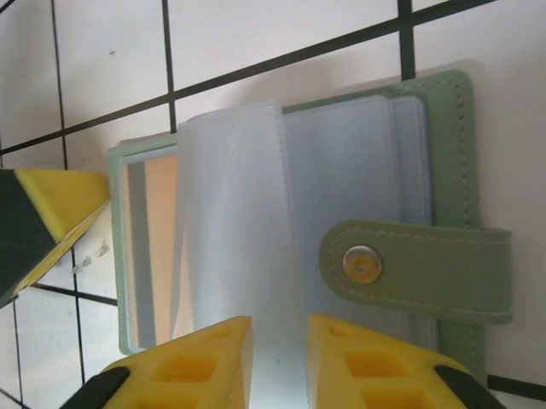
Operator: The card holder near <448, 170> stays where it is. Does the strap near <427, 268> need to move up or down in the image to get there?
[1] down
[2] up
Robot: 2
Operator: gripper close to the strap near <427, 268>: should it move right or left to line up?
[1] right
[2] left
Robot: 1
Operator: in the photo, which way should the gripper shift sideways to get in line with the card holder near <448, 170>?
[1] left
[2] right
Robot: 2
